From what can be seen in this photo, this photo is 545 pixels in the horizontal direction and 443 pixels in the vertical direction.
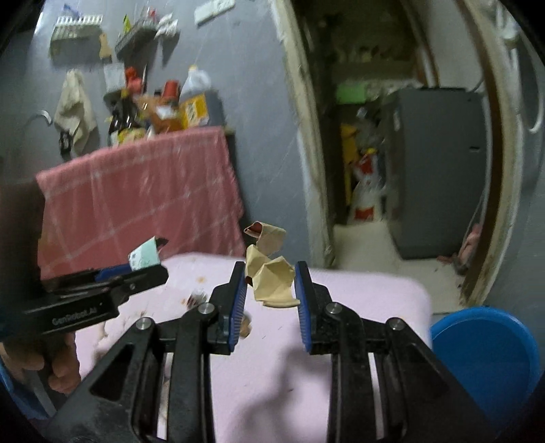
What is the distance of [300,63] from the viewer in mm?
486

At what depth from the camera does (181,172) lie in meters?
0.445

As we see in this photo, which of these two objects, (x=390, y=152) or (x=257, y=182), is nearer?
(x=257, y=182)

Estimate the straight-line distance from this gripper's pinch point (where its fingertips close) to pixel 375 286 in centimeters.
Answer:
17.3

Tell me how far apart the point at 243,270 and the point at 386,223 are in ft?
4.880

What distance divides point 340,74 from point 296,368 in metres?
1.908

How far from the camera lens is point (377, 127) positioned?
1.244 meters

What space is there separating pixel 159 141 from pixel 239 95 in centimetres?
32.6

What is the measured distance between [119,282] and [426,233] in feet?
3.738

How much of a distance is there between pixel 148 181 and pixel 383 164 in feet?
4.759

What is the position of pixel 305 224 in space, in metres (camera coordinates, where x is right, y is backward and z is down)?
(0.119, -0.679, 0.025)

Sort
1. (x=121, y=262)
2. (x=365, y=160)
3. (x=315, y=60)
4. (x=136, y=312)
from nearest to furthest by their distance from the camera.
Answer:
1. (x=136, y=312)
2. (x=121, y=262)
3. (x=315, y=60)
4. (x=365, y=160)

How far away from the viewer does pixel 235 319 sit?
78mm

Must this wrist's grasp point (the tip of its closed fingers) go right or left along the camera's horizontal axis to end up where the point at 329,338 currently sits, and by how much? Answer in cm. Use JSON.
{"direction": "right", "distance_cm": 2.1}

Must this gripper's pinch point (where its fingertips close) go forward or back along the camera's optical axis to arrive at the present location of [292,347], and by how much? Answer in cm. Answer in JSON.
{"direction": "forward", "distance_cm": 4.8}

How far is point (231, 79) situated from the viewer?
0.561 metres

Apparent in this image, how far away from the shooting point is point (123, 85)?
2.020 ft

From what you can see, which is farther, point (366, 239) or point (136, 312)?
point (366, 239)

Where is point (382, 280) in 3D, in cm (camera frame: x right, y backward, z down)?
(14.9, -23.7, 8.4)

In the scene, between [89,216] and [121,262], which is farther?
[121,262]

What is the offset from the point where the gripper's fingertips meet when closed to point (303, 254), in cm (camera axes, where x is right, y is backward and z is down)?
(12.3, -59.9, 9.6)

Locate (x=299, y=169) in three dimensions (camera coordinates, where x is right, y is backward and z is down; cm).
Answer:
(9.3, -61.1, -13.9)

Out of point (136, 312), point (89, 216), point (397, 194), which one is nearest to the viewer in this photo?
point (136, 312)

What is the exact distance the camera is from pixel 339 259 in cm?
111.4

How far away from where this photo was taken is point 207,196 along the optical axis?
0.526 metres

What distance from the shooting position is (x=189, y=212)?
0.476 metres
